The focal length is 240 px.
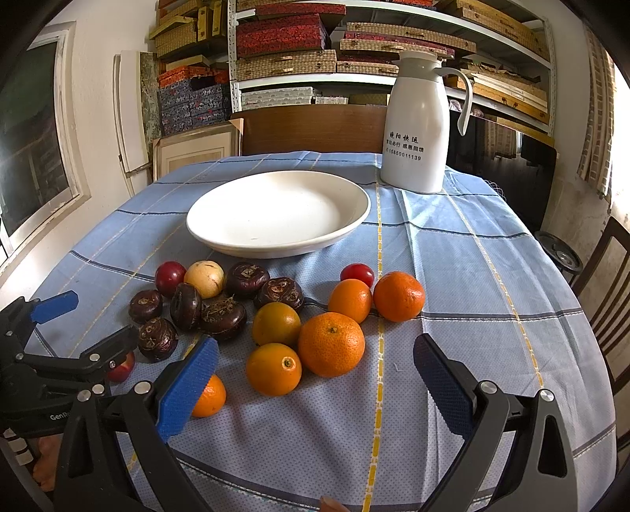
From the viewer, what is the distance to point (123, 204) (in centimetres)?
45.0

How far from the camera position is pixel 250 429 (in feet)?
0.429

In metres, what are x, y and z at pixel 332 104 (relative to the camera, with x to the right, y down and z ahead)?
(0.078, -0.825, 1.019)

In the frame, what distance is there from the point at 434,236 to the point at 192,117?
1569mm

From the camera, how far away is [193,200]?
434 mm

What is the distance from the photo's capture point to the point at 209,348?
101 millimetres

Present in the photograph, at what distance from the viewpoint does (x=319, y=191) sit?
1.322ft

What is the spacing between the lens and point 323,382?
0.161 m

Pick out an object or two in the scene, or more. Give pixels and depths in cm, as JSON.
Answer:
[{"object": "small orange fruit", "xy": [210, 397], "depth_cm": 12.6}, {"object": "orange citrus", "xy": [274, 369], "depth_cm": 13.8}, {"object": "larger mandarin", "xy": [331, 343], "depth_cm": 14.9}, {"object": "white thermos jug", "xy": [418, 129], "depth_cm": 36.7}]

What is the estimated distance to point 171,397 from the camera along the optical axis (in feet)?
0.205

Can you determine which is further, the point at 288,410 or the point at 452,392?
the point at 288,410

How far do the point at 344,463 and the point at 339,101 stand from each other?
1.371 meters

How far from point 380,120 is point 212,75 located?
1178 mm

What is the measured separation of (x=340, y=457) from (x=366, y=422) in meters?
0.030

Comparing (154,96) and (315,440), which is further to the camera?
(154,96)

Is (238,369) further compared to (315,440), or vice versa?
(238,369)

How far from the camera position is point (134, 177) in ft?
3.716

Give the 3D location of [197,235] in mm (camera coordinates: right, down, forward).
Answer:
(-134, -37, 249)
